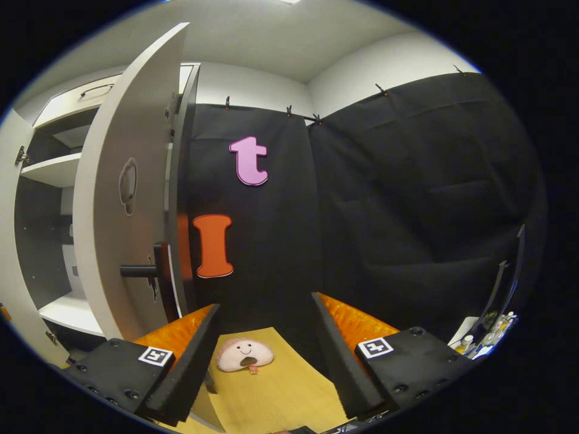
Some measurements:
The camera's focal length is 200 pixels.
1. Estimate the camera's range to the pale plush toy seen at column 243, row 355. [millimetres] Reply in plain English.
Depth: 548 millimetres.
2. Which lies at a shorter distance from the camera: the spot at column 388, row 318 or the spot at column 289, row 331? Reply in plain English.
The nearer one is the spot at column 388, row 318.
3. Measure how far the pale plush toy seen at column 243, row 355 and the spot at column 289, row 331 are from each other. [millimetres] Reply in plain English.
Roughly 431 millimetres in a straight line.
